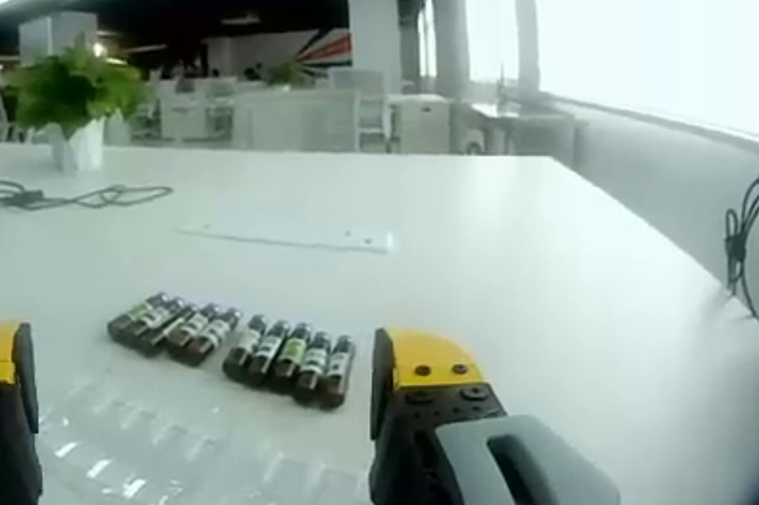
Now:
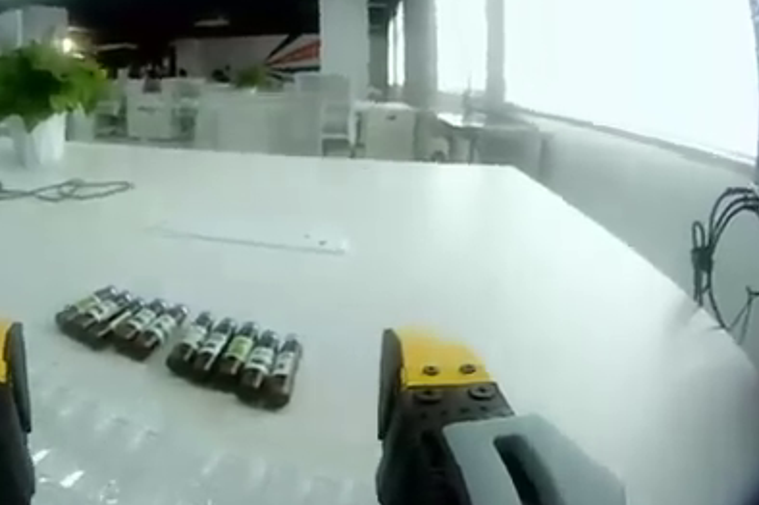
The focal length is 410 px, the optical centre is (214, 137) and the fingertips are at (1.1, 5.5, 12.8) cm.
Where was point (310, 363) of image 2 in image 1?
[363, 362]
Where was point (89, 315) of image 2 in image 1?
[141, 322]
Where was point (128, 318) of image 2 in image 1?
[181, 325]
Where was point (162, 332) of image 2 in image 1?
[216, 337]
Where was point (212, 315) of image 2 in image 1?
[265, 318]
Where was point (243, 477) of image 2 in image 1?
[302, 479]
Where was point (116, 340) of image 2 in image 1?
[170, 346]
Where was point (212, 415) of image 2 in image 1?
[270, 418]
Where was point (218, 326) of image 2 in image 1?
[272, 329]
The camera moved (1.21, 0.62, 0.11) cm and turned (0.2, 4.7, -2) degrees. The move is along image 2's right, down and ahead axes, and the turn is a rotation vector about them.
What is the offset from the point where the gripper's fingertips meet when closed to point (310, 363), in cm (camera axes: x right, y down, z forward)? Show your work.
Same point in image 1: (363, 362)
Lens distortion: too large to triangulate
Depth ≈ 26.9 cm
Right of the camera ≈ 7.2 cm
Down from the camera ≈ 17.0 cm
From the fingertips = (right, down, depth) - fingertips = (7.2, 17.0, 26.9) - (1.1, 5.5, 12.8) = (6.1, 11.5, 14.1) cm
Would the fingertips close on that exact spot? no
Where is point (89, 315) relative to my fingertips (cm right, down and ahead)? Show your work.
Same point in image 1: (141, 322)
Lens distortion: too large to triangulate
Depth ≈ 30.8 cm
Right of the camera ≈ -10.4 cm
Down from the camera ≈ 14.9 cm
From the fingertips = (right, down, depth) - fingertips = (-10.4, 14.9, 30.8) - (1.1, 5.5, 12.8) = (-11.5, 9.4, 18.0) cm
Would the fingertips close on that exact spot? no
